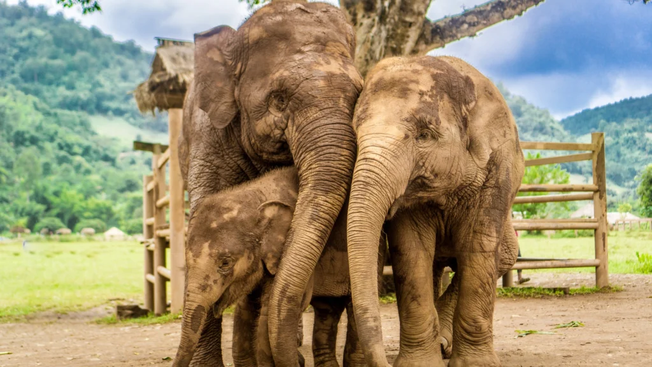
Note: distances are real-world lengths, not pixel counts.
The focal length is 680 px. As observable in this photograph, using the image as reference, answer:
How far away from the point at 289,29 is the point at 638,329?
14.0ft

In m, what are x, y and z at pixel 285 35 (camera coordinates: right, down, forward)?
(-0.28, -1.01, 4.62)

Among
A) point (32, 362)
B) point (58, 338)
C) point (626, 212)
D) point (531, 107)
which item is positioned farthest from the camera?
point (531, 107)

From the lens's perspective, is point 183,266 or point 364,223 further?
point 183,266

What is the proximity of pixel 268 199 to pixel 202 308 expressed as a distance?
0.77 metres

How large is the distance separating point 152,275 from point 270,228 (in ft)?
24.7

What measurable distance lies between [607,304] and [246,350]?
5836mm

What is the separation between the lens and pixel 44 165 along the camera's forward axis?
7306 centimetres

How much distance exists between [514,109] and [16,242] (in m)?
44.0

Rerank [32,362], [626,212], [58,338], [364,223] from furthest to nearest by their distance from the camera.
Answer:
1. [626,212]
2. [58,338]
3. [32,362]
4. [364,223]

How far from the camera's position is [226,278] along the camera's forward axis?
405 cm

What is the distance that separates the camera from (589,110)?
69.9 ft

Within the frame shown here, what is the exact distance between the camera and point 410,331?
422cm

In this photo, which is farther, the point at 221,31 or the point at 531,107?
the point at 531,107

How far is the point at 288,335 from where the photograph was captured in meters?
3.97

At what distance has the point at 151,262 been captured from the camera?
11.9m

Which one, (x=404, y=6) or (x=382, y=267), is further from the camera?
(x=404, y=6)

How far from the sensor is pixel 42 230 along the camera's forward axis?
5806cm

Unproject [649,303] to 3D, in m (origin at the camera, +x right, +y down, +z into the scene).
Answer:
(4.03, 1.50, 8.47)

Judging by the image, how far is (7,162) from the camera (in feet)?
238

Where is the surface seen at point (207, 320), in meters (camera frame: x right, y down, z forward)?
(-0.90, 1.04, 5.13)

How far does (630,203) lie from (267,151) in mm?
12056

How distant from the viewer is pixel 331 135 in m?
4.10
